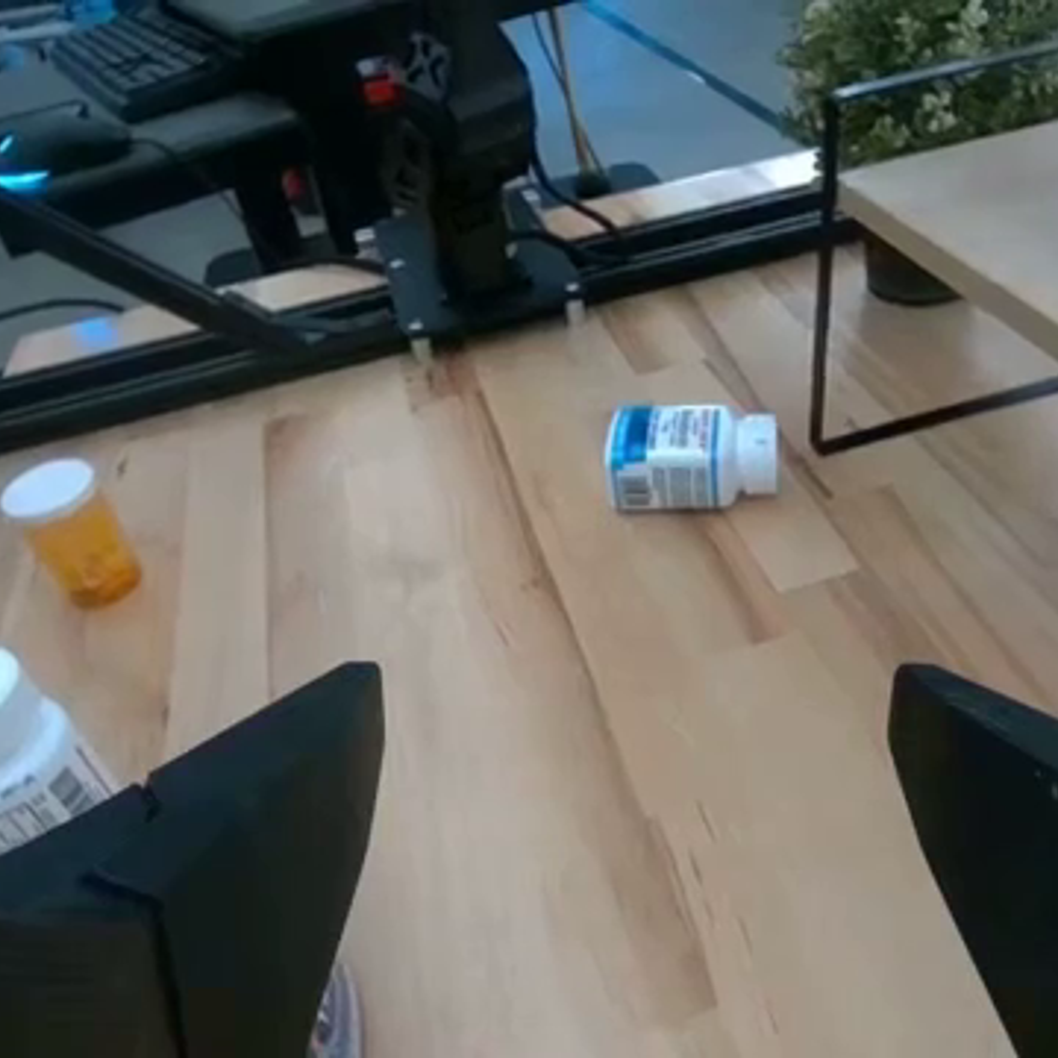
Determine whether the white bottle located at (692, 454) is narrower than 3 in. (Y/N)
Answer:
Y
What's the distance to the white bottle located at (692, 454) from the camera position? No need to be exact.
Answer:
approximately 0.46 m
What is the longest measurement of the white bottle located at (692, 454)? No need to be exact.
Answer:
approximately 0.08 m
